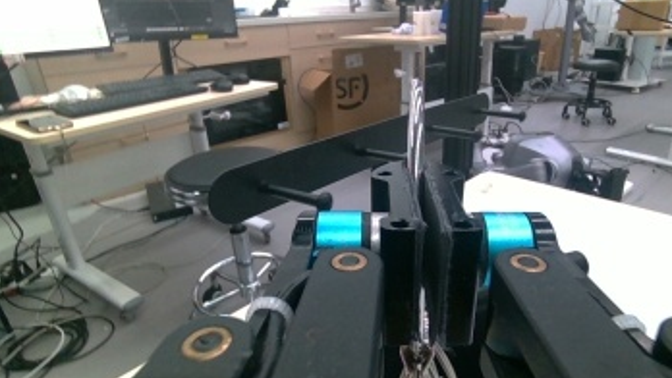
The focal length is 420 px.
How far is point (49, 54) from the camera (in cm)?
125.2
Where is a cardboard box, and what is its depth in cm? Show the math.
Pixel: (634, 22)
Edge pixels: (618, 14), (669, 14)
Size in pixels = 669 - 618 = 51 px
Real size ≈ 25.2 cm
Depth = focal length * real size / size in pixels = 420 * 25.2 / 51 = 207.5 cm
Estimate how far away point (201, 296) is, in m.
1.369
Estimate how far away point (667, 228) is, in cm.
51.0
